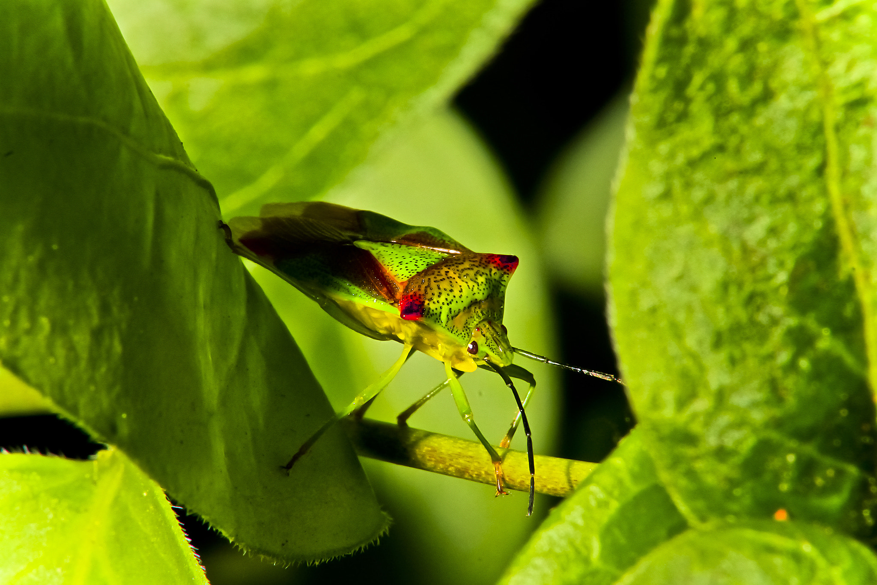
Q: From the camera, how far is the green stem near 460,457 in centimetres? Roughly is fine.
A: About 5 centimetres
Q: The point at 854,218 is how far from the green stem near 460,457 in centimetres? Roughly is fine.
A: About 2 centimetres
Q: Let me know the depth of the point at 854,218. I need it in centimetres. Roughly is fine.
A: About 4 centimetres
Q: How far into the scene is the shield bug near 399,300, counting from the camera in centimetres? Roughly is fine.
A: About 6 centimetres
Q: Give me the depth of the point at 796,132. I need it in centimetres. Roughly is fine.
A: About 4 centimetres
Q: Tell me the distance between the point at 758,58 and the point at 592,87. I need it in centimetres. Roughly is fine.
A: About 3 centimetres
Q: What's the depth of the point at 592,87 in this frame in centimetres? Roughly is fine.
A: About 7 centimetres
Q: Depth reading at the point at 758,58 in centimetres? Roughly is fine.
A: About 4 centimetres
